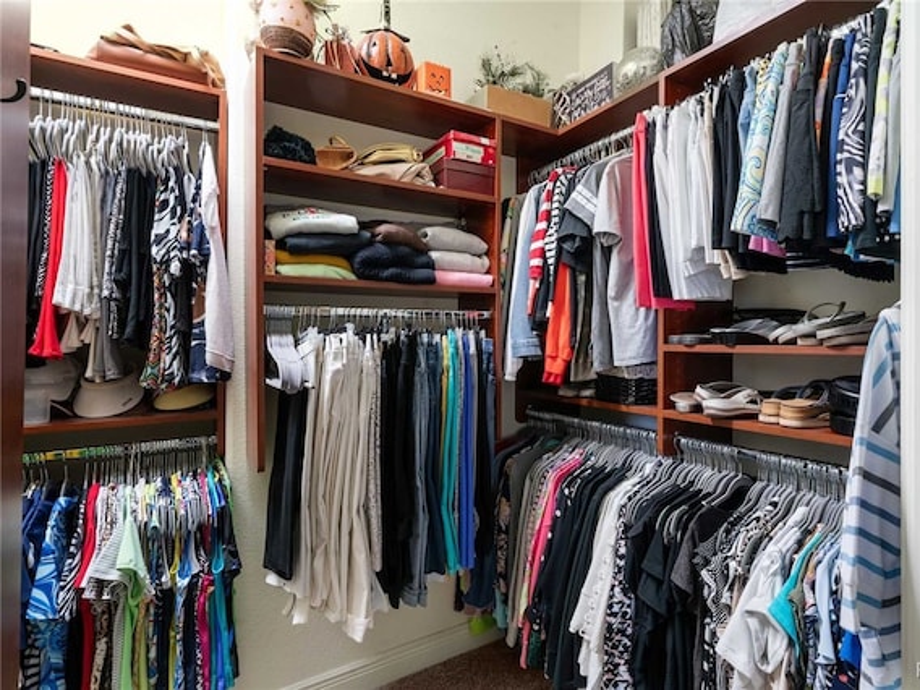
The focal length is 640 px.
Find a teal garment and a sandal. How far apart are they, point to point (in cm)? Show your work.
Teal garment: pixel (758, 151), depth ≈ 151.7 cm
Sandal: pixel (817, 323), depth ≈ 155.5 cm
Difference in the image plane ≈ 43.3 cm
Depth difference = 155.5 − 151.7 = 3.8 cm
Total distance = √(difference in the image plane² + depth difference²) = √(43.3² + 3.8²) = 43.5 cm
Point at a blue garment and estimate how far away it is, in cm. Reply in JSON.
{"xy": [834, 138], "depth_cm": 139.7}
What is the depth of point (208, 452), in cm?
199.6
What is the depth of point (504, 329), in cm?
228.8
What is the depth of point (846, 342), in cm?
149.3
